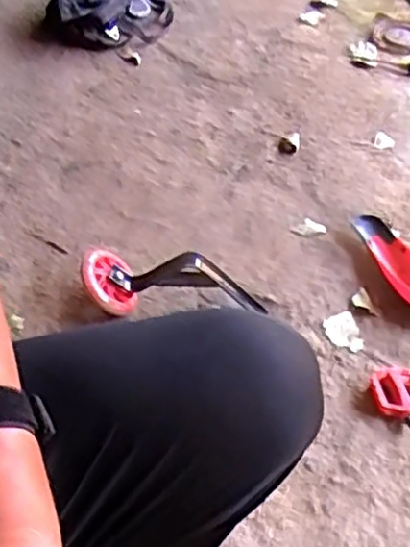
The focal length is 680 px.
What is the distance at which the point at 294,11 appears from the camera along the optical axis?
1.748 meters

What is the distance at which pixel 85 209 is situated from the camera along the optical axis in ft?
3.921

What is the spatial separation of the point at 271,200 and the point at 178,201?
0.170 metres

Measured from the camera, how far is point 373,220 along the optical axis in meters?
1.194

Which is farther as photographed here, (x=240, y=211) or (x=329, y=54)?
(x=329, y=54)

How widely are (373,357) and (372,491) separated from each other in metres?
0.222

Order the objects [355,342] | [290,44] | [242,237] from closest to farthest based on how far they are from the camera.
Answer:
[355,342]
[242,237]
[290,44]

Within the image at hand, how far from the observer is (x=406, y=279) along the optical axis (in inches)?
43.77

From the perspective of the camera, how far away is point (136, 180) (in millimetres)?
1264

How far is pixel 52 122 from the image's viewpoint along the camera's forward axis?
1362mm

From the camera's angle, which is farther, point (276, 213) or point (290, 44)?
point (290, 44)

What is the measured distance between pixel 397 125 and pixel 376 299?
0.502 metres

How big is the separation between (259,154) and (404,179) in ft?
0.901

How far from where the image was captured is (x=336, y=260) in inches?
45.43

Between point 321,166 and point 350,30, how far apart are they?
0.531 metres

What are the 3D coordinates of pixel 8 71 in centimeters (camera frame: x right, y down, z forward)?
(-42.3, -43.0, 147.4)

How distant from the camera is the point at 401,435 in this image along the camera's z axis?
0.925m

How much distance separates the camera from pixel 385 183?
1.288 m

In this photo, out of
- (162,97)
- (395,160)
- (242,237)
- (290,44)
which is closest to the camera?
(242,237)

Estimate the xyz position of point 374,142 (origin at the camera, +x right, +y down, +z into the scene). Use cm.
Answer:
(33.5, -25.6, 138.2)

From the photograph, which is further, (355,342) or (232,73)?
(232,73)

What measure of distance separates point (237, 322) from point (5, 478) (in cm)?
19.9

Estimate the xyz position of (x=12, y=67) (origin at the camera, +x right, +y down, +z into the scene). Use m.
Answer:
(-0.417, -0.443, 1.490)
